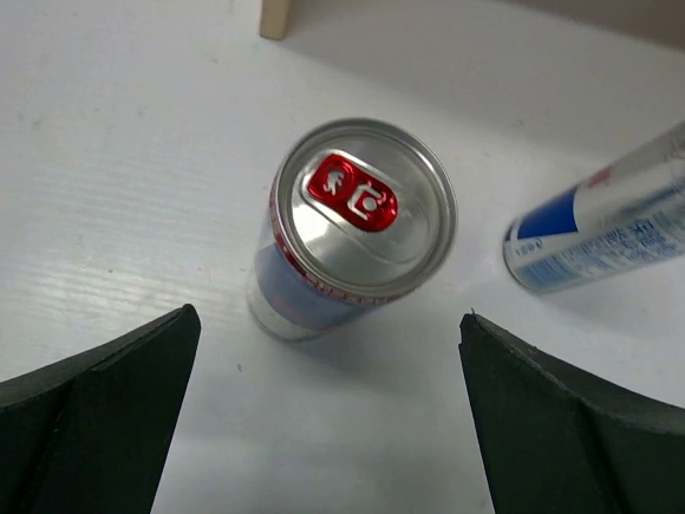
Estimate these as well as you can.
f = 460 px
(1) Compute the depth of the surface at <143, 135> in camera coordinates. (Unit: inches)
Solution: 9.9
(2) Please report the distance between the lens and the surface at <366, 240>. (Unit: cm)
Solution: 12.4
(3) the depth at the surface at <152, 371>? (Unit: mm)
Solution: 116
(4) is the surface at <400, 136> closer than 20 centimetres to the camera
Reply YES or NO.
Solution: YES
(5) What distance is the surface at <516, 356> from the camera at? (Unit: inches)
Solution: 4.1
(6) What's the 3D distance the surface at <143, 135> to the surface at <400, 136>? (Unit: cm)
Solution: 17.4
